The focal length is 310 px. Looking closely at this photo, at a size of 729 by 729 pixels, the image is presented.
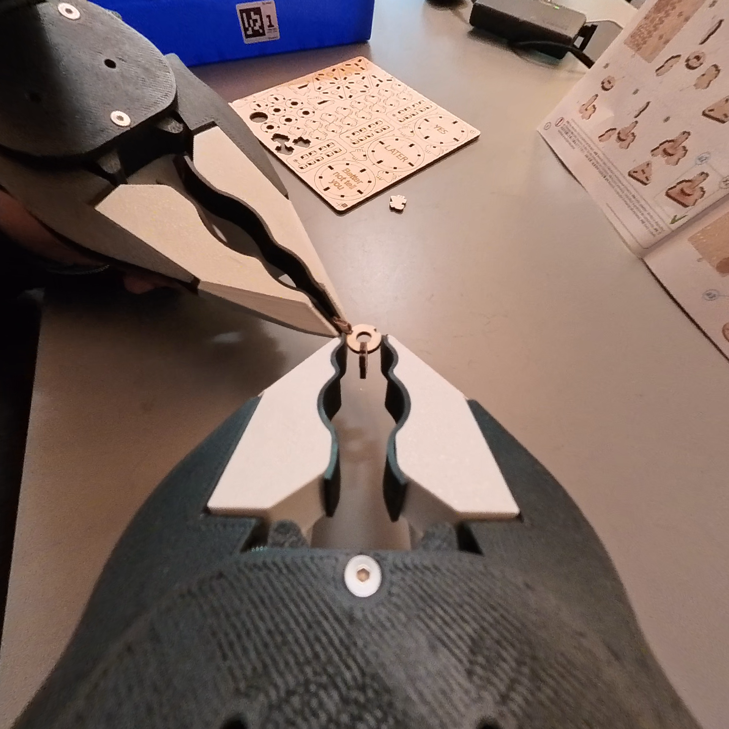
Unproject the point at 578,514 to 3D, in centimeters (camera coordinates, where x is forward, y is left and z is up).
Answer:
(6.4, -4.4, -3.1)

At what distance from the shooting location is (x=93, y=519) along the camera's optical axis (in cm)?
15.8

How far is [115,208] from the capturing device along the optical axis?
111mm

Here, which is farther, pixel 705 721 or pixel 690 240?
pixel 690 240

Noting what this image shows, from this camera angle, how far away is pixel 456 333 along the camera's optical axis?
0.702ft

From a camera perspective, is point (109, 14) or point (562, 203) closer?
point (109, 14)

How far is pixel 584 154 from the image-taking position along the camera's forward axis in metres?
0.282

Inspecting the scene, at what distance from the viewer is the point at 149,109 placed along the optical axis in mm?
118

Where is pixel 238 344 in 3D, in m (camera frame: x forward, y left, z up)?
(0.203, 0.084, 0.013)

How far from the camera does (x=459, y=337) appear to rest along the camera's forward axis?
0.698ft

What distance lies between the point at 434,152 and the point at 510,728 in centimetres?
35.6

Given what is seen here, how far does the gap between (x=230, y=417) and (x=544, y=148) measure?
1.268 ft

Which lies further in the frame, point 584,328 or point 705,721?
point 584,328

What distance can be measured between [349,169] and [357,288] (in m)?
0.131

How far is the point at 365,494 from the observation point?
0.169m

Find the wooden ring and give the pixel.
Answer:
(363, 336)

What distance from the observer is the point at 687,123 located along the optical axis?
0.223 m

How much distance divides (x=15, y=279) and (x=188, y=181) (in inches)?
6.79
